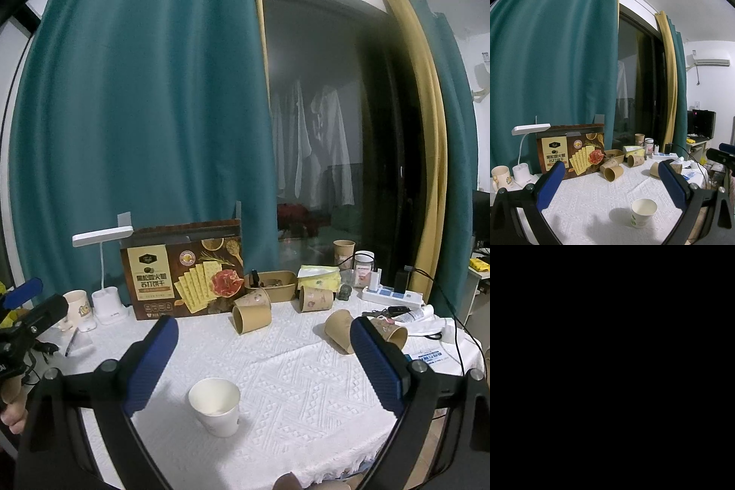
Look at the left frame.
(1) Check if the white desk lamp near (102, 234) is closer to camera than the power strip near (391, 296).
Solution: yes
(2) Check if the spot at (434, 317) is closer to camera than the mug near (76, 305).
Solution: yes
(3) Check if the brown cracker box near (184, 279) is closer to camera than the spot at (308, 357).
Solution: no
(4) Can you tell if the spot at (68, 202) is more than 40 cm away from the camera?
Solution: yes
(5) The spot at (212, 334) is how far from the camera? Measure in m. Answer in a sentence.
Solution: From the lens, the spot at (212, 334) is about 0.539 m away.
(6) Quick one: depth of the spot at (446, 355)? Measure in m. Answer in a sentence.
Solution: The camera is separated from the spot at (446, 355) by 0.311 m.
